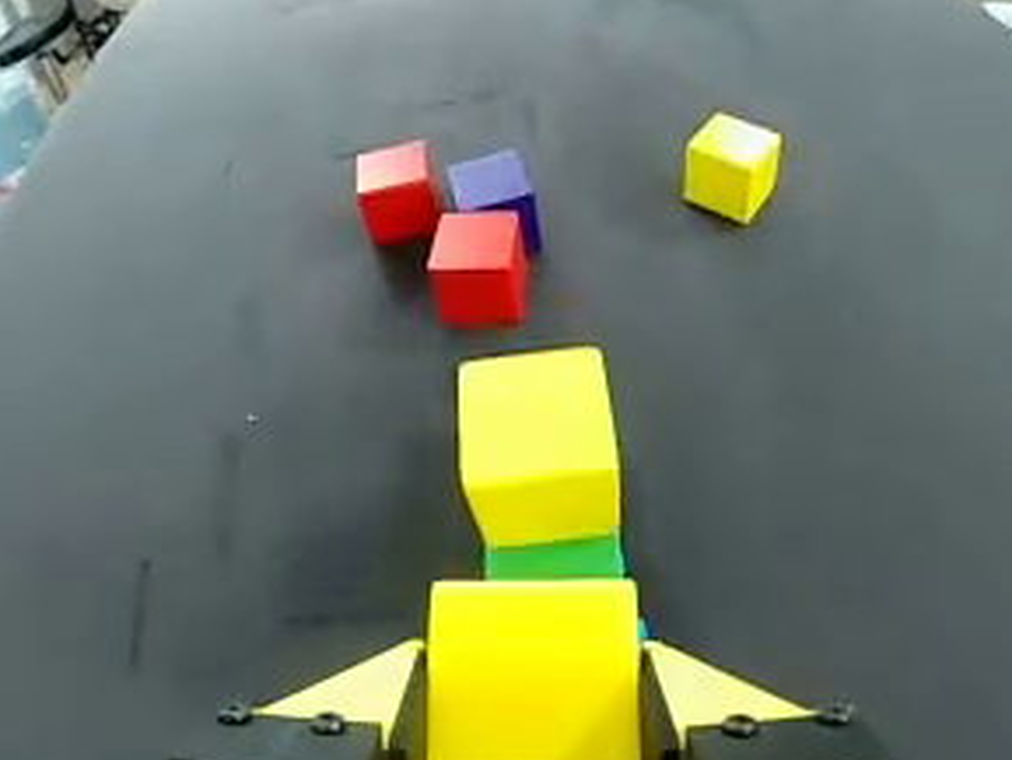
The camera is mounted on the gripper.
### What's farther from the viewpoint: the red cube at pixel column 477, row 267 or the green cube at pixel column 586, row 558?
The red cube.

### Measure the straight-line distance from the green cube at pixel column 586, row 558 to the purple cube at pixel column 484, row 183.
6.8 inches.

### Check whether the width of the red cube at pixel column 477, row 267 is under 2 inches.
Yes.

